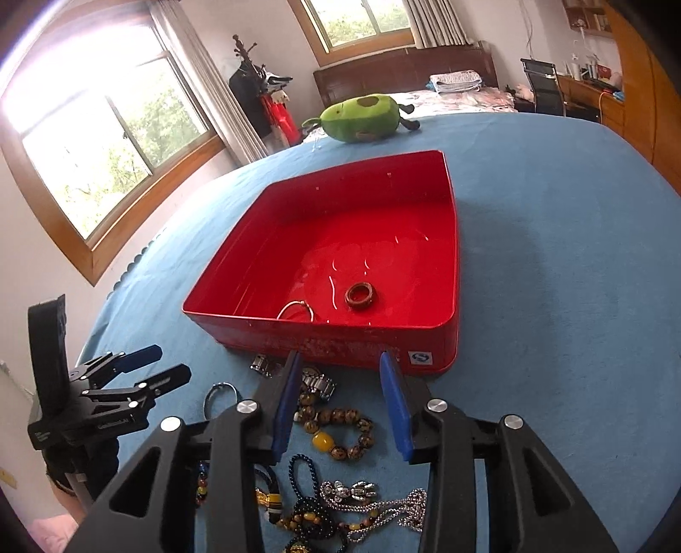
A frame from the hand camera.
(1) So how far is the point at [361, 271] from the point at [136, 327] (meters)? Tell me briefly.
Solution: Roughly 0.446 meters.
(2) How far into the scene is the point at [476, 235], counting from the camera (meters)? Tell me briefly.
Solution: Close to 0.246 meters.
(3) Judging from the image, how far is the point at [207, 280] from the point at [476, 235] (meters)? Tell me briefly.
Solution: Best guess: 0.298 meters.
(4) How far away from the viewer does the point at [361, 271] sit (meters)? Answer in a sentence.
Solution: The point at [361, 271] sits about 0.273 meters away.
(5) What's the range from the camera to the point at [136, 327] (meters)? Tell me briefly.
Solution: Roughly 0.394 meters.
